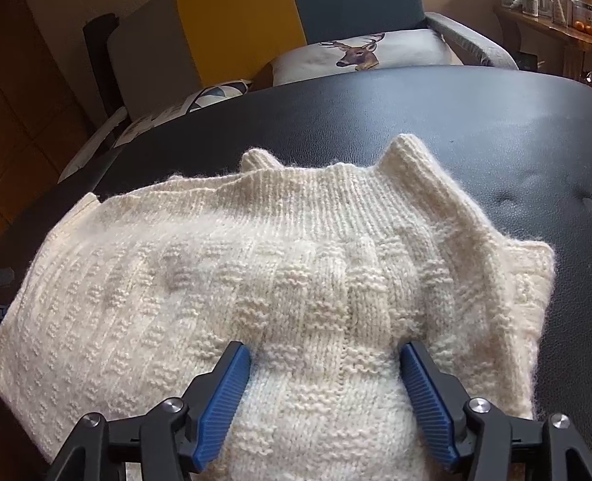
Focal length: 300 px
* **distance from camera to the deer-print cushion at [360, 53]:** 64 centimetres
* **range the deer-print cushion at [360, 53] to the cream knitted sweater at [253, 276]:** 72 centimetres
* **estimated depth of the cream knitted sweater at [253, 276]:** 13 centimetres
